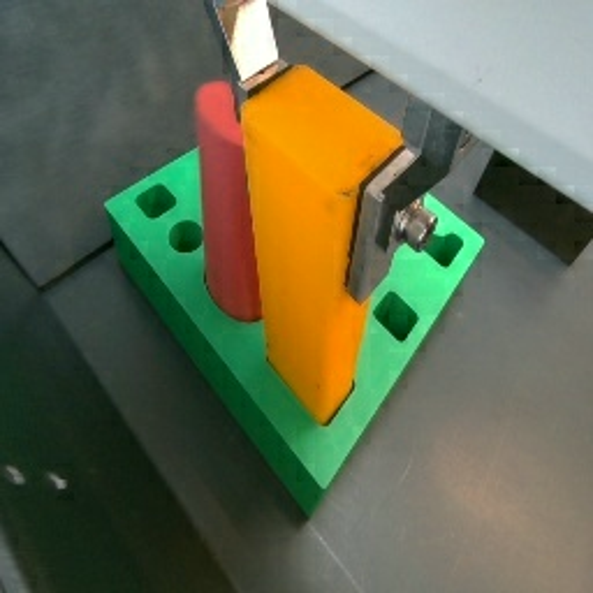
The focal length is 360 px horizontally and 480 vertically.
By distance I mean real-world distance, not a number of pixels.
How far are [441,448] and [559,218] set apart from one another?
255mm

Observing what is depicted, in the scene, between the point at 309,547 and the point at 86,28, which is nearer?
the point at 309,547

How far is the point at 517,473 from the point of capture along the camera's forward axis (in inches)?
10.72

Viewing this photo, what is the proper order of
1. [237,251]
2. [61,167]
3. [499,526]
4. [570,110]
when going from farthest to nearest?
[61,167] > [499,526] > [237,251] > [570,110]

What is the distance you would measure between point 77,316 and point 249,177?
0.713ft

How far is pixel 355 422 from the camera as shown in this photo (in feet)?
0.719

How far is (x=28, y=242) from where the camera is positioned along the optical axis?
0.287 meters

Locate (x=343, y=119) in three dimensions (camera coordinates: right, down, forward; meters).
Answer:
(0.018, -0.045, 0.122)

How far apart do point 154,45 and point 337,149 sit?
12.04 inches

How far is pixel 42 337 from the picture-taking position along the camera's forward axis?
0.733ft

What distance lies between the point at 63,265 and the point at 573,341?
0.466 meters

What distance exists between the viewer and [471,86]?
6.6 cm

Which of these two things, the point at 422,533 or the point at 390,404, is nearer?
the point at 422,533

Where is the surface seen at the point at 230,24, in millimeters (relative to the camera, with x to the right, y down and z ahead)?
(-19, -67, 118)

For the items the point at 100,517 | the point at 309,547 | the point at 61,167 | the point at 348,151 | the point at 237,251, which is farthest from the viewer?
the point at 61,167

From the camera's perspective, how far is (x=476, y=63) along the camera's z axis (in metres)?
0.064

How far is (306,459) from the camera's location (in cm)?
20.5

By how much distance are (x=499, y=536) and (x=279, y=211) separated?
238 mm

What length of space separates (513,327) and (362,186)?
306 mm

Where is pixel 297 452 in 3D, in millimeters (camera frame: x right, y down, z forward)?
(5, 66, 206)

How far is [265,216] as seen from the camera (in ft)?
0.476

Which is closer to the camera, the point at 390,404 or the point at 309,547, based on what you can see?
the point at 309,547

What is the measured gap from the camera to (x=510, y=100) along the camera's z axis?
0.062 metres
